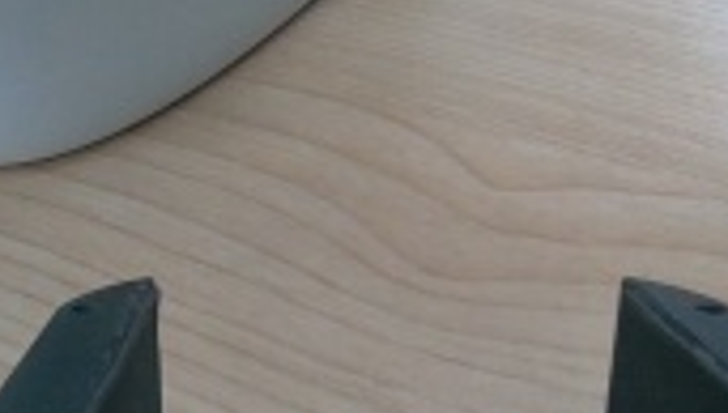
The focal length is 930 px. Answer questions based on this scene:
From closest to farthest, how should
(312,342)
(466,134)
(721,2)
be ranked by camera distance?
(312,342), (466,134), (721,2)

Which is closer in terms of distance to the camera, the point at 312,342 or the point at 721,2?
the point at 312,342

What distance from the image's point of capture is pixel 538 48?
0.21 metres

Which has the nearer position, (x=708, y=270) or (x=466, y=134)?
(x=708, y=270)

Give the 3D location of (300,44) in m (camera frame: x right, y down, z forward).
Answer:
(-0.015, -0.037, 0.216)

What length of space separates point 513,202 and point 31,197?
0.319ft

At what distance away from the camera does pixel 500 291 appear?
165mm

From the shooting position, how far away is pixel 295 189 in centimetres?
18.5

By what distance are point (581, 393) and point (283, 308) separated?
53mm

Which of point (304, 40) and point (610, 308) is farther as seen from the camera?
point (304, 40)

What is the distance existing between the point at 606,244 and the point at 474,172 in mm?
30

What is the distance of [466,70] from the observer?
0.677 ft

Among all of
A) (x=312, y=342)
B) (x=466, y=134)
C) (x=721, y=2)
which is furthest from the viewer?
(x=721, y=2)

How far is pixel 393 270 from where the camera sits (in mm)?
170

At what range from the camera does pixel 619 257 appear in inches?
6.66

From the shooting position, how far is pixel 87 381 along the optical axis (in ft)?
0.25

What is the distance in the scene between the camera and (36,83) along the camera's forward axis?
176 millimetres

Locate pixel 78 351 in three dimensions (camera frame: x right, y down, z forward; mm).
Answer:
(-26, 13, 83)

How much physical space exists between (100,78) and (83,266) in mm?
37

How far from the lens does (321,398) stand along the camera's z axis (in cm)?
15.2

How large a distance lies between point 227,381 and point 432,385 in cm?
3.5

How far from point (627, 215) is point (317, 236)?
58 millimetres

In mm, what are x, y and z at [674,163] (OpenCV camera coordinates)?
(60, -8, 184)
